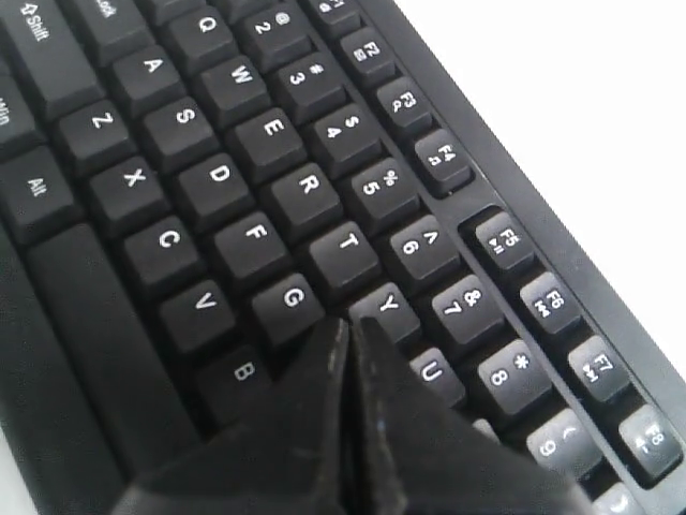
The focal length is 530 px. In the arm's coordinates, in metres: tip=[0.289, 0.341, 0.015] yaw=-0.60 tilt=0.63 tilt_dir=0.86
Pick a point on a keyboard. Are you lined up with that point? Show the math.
Keyboard: at (232, 172)
Going straight down, the gripper lands at: (347, 385)
Error right in the image ≈ -0.030 m
Error up in the image ≈ 0.053 m
Image right, in the arm's axes = (cos(yaw), sin(yaw)) = (cos(-0.60), sin(-0.60)) = (0.825, -0.565)
Image up, in the arm's axes = (-sin(yaw), cos(yaw)) = (0.565, 0.825)
Move = error right × image right + error up × image up = -0.030 × (0.825, -0.565) + 0.053 × (0.565, 0.825) = (0.005, 0.061) m
New position = tip + move = (0.289, 0.341) + (0.005, 0.061) = (0.294, 0.402) m
Length of the move = √(0.005² + 0.061²) = 0.061 m
Lined up (within 0.02 m)? 0.061 ≥ 0.02, so no
